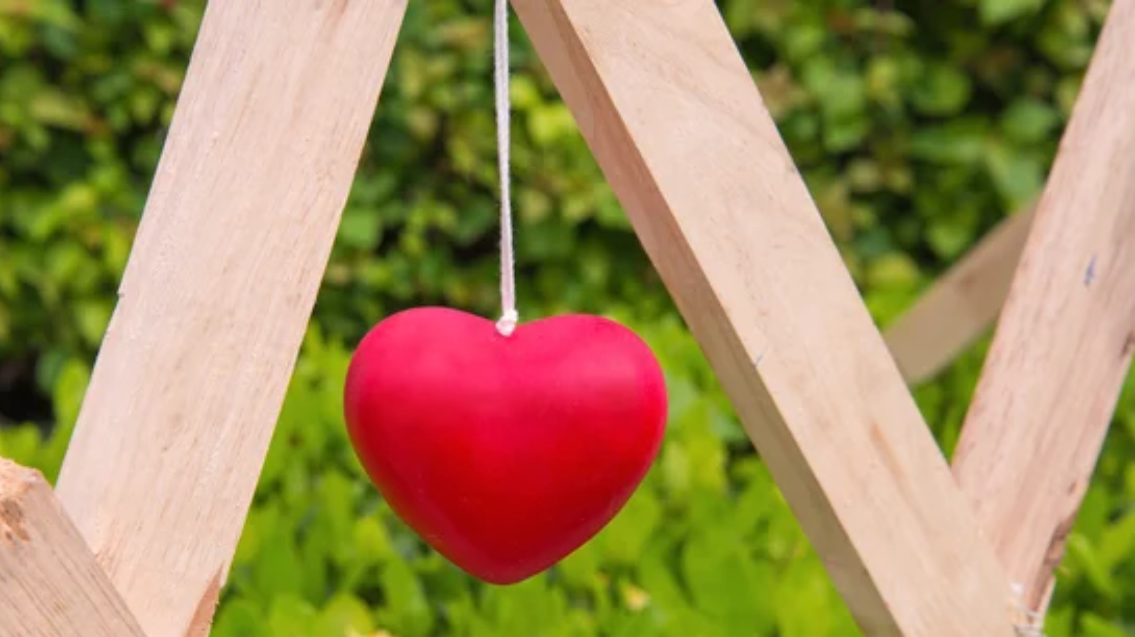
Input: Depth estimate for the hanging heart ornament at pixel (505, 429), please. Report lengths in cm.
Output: 58.0
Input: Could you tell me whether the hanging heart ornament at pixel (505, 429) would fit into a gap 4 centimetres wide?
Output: no
